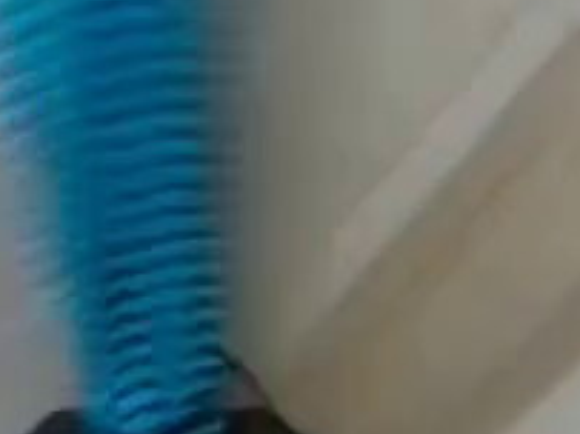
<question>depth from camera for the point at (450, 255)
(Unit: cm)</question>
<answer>9.1 centimeters or so.</answer>
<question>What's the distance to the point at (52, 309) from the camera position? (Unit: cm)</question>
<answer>Depth: 8.1 centimeters.</answer>
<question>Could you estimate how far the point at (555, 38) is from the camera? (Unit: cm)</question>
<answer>9.0 centimeters from the camera.</answer>
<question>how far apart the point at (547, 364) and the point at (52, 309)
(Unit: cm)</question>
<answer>My estimate is 4.7 centimeters.</answer>
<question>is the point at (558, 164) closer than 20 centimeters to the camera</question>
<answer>yep</answer>
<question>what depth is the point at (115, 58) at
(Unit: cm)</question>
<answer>The point at (115, 58) sits about 7.8 centimeters away.</answer>
